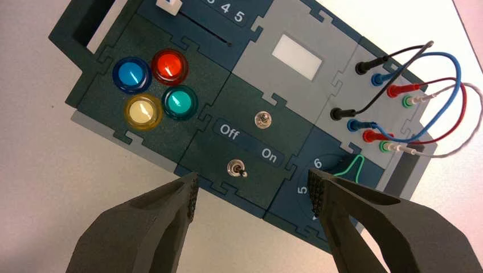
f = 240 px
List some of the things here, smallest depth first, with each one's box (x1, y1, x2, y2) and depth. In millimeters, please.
1. black cable: [330, 41, 433, 121], 246 mm
2. black cable: [355, 45, 424, 75], 248 mm
3. blue cable: [371, 71, 398, 86], 253 mm
4. white cable: [383, 142, 417, 155], 255 mm
5. red cable: [386, 77, 455, 98], 256 mm
6. white cable: [407, 85, 455, 105], 258 mm

